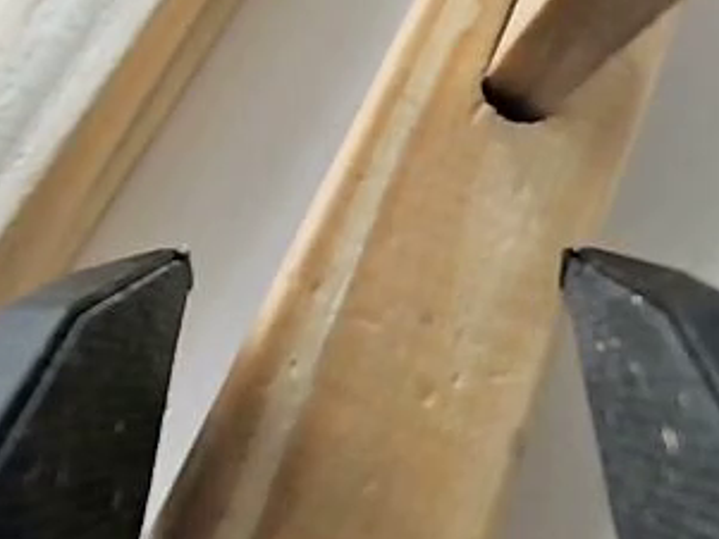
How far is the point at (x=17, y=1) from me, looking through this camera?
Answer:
Looks like 110 mm.
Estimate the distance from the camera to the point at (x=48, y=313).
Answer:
Depth: 74 mm.
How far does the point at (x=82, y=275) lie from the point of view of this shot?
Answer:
I'd say 86 mm.
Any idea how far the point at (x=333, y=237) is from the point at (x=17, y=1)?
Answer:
Best guess: 61 mm.
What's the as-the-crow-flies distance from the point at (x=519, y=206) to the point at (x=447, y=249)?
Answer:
Looks like 12 mm.
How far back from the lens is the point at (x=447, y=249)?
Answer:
The depth is 98 mm.
